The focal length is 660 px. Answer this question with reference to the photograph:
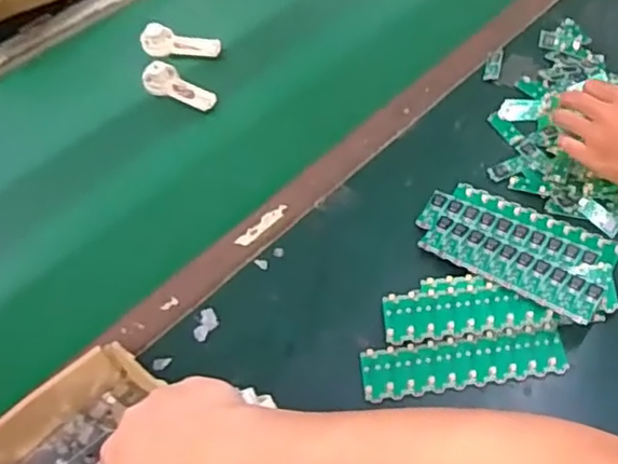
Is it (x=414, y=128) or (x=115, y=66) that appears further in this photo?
(x=115, y=66)

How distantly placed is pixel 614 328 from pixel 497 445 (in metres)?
0.275

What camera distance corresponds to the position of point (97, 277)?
2.475ft

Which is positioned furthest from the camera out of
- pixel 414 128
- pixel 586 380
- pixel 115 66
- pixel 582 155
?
pixel 115 66

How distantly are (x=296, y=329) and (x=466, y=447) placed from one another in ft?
0.936

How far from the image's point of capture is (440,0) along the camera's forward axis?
89.4 cm

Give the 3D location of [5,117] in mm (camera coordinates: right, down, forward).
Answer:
(-331, -125, 881)

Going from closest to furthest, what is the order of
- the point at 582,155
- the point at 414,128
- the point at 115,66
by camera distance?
the point at 582,155 → the point at 414,128 → the point at 115,66

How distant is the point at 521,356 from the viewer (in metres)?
0.564

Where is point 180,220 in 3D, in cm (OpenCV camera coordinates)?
(-13.0, -0.8, 77.2)

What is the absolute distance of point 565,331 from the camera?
57.2cm

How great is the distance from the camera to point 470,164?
70.9 centimetres

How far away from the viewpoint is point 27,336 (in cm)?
72.5

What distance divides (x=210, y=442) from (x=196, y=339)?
219mm

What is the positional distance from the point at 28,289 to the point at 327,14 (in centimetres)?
47.5

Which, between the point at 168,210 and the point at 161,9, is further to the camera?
the point at 161,9

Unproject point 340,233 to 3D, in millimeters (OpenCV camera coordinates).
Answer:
(36, 3, 680)

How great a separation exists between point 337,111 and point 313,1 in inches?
7.23

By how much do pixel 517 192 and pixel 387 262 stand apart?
0.531ft

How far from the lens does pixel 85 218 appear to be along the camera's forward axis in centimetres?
76.8

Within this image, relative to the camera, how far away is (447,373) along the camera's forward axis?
1.855 ft

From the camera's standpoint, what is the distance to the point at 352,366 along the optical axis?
592 millimetres

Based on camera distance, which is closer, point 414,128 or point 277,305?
point 277,305
